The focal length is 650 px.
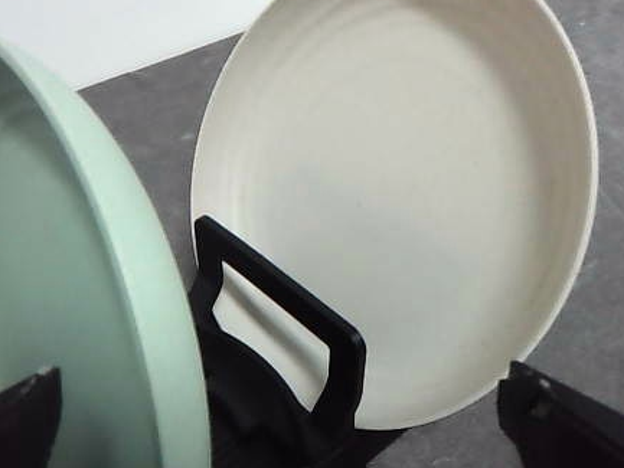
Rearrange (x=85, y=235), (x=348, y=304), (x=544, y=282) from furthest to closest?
1. (x=348, y=304)
2. (x=544, y=282)
3. (x=85, y=235)

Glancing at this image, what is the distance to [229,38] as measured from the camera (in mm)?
682

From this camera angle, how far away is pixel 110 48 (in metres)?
0.598

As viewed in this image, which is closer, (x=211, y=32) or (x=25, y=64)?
(x=25, y=64)

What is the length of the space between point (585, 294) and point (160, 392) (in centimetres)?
30.8

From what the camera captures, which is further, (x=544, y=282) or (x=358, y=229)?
(x=358, y=229)

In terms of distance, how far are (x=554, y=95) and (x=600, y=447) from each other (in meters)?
0.172

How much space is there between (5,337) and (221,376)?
0.110 metres

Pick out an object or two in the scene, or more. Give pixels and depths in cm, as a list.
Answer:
- pale sage-green round plate (30, 326): 21.5 cm

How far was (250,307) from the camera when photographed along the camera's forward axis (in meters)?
0.340

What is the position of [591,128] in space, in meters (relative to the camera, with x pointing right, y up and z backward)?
(0.093, 0.035, -0.226)

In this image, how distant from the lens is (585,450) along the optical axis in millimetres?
105

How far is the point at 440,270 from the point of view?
0.926 feet

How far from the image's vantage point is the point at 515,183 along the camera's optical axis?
0.263 metres

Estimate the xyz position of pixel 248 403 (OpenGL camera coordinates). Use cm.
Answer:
(-3.0, -8.0, -30.2)

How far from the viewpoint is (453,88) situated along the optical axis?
288 millimetres

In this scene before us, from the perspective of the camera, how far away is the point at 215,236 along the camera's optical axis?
31.2 cm
